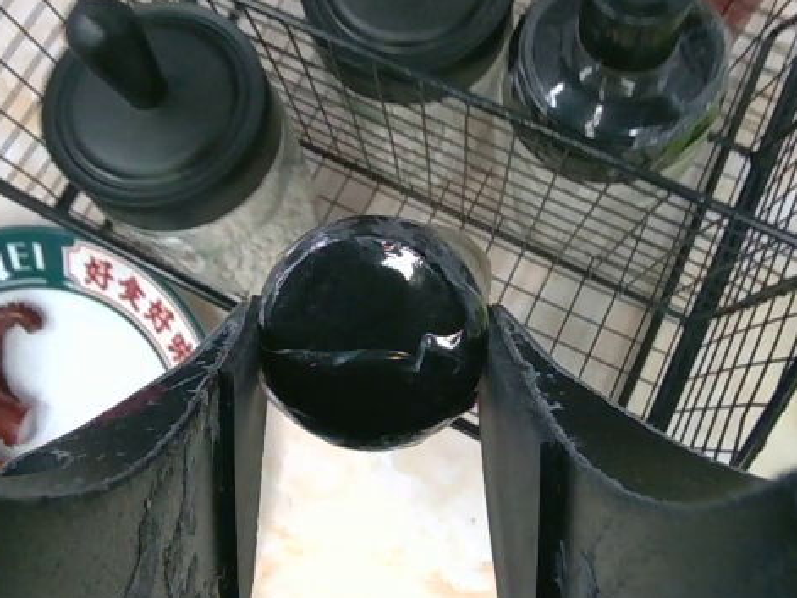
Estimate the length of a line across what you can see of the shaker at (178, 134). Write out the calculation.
Real size ≈ 5.9 cm
Endpoints: (103, 210), (257, 56)
Apparent size = √((257 − 103)² + (210 − 56)²) = 218 px
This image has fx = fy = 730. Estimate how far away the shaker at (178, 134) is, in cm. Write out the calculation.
Depth = focal length × real size / apparent size = 730 × 5.9 / 218 = 19.8 cm
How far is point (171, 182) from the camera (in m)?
0.191
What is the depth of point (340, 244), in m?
0.127
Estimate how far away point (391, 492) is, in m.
0.304
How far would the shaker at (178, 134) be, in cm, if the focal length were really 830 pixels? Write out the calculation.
Depth = focal length × real size / apparent size = 830 × 5.9 / 218 = 22.5 cm
